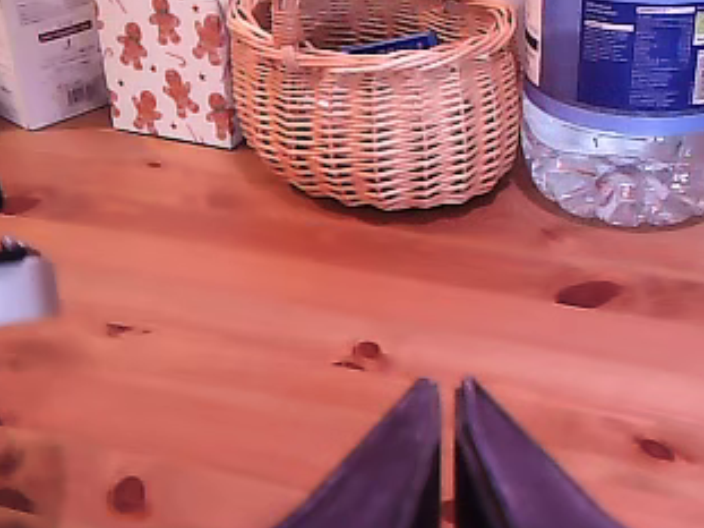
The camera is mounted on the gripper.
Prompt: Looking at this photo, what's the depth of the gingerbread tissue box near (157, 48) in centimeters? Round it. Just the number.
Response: 78

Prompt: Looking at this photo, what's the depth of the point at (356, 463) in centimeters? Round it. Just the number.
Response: 11

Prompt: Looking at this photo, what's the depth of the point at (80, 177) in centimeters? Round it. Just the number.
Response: 78

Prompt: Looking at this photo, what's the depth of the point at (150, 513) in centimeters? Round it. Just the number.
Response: 49

